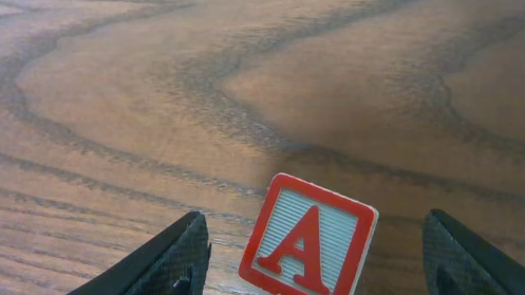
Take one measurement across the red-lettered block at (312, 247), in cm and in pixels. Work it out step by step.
Actual span ≈ 2.8 cm
Edge pixels: (255, 225), (361, 266)
Apparent span = sqrt((361 - 255)^2 + (266 - 225)^2) = 114 px
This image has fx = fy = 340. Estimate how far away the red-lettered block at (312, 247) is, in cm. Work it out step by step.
Distance from the camera = focal length * actual span / apparent span = 340 * 2.8 / 114 = 8.4 cm
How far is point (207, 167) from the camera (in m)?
0.134
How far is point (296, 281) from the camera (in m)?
0.081
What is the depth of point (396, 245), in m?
0.112
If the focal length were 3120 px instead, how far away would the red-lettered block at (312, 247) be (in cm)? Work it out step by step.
Distance from the camera = focal length * actual span / apparent span = 3120 * 2.8 / 114 = 76.6 cm
